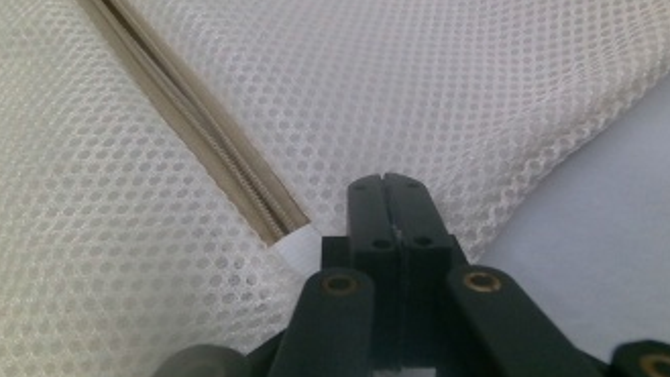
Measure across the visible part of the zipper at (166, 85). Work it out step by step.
Real span ≈ 1.4 cm
Edges: (150, 99), (188, 68)
Span in the image = √((188 - 150)² + (99 - 68)²) = 49 px
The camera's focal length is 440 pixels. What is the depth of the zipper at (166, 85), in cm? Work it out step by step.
Distance = focal length · real span / span in the image = 440 · 1.4 / 49 = 12.6 cm
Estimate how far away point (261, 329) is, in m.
0.084
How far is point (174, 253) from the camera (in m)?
0.090
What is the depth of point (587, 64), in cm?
12.5
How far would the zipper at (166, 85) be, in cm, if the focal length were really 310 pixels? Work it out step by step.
Distance = focal length · real span / span in the image = 310 · 1.4 / 49 = 8.9 cm
